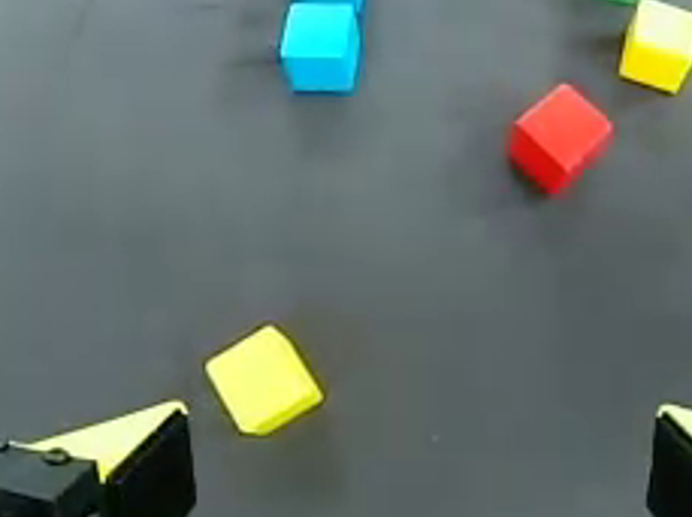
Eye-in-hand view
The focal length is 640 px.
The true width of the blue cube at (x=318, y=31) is 3.4 cm.
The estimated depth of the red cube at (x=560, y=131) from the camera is 25.9 cm.
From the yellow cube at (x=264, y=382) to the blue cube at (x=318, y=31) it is 15.4 cm.
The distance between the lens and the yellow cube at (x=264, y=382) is 22.1 cm.
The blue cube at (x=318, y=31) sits 28.1 cm from the camera.
